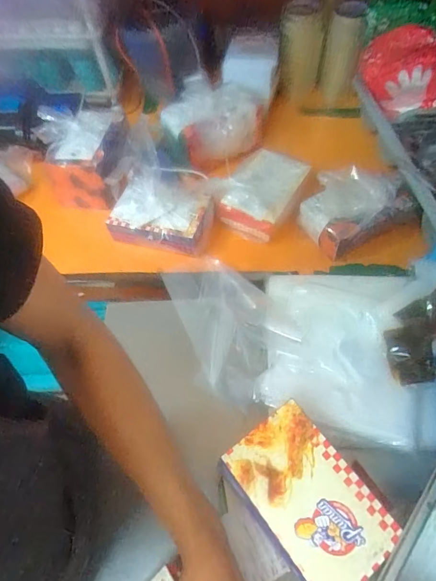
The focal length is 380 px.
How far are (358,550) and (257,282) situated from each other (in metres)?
0.405

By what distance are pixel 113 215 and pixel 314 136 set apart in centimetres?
60.9

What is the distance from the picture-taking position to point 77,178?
0.760 meters

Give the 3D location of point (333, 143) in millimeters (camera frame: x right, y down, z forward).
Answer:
(313, -397, 1032)

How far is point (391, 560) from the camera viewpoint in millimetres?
383

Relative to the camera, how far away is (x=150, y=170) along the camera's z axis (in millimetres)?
694

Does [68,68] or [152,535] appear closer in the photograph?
[152,535]

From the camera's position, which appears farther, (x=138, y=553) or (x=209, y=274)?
(x=209, y=274)

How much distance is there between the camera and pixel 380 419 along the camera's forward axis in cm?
50.0

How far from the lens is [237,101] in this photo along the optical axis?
76.8 cm

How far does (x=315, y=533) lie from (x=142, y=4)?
1045mm

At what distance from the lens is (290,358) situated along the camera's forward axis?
547 mm

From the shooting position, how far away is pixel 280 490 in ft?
1.351

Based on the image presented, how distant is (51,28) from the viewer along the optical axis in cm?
86.2

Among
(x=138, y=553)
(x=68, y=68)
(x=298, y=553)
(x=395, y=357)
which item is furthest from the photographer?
(x=68, y=68)

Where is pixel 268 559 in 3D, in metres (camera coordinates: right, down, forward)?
(0.056, 0.302, 0.427)

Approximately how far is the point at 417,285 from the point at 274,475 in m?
0.358

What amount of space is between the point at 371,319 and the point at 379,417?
145 mm

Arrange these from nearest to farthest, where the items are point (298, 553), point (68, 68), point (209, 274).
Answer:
point (298, 553), point (209, 274), point (68, 68)

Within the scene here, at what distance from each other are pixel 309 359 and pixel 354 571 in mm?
249

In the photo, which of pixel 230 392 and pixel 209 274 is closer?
pixel 230 392

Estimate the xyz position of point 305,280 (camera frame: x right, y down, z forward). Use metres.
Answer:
(0.148, -0.017, 0.642)

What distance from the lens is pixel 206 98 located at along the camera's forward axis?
735 millimetres
